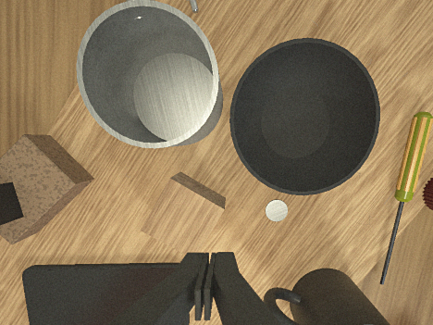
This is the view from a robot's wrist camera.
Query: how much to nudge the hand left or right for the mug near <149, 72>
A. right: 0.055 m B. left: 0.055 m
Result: B.
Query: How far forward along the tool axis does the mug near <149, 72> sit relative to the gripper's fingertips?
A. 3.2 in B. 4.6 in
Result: B.
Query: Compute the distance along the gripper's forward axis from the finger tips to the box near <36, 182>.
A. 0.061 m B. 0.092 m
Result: B.
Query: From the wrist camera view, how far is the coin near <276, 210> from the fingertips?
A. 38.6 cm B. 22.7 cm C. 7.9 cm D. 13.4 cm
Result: D.
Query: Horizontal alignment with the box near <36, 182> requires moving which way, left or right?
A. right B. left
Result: B.
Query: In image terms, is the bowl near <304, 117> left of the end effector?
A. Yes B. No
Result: B.
